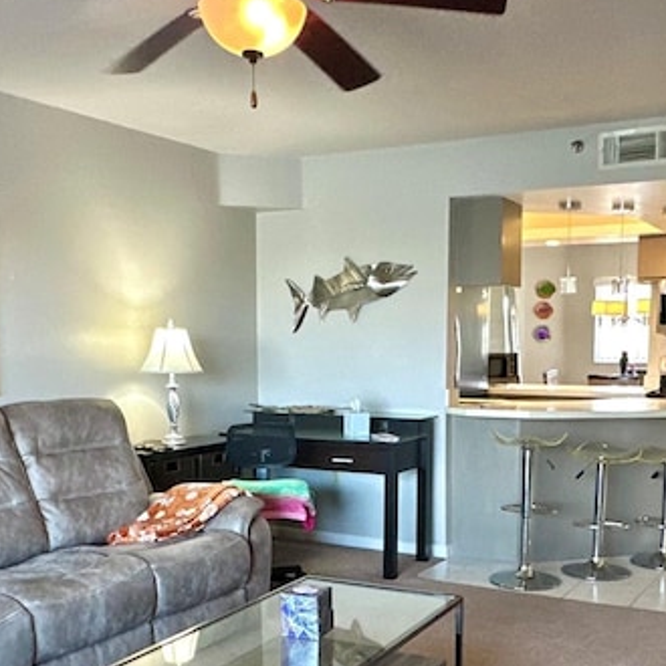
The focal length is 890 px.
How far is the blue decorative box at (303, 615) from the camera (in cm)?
253.7
